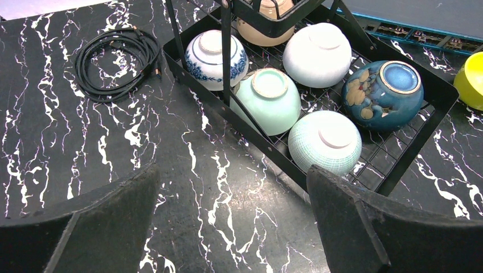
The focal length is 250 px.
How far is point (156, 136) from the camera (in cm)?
42.4
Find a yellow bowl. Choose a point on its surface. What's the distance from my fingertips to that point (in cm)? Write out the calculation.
Where the fingertips would meet: pixel (233, 168), depth ≈ 14.9 cm
Yellow bowl: pixel (470, 79), depth ≈ 41.4 cm
Forward = object depth − fingertip depth = 41.4 − 14.9 = 26.5 cm
Right of the fingertips ≈ 39.9 cm
Down from the fingertips ≈ -11.8 cm
Straight-line distance = √(forward² + right² + down²) = √(26.5² + 39.9² + (-11.8)²) = 49.3 cm
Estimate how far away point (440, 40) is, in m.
0.483
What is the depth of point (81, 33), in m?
0.512
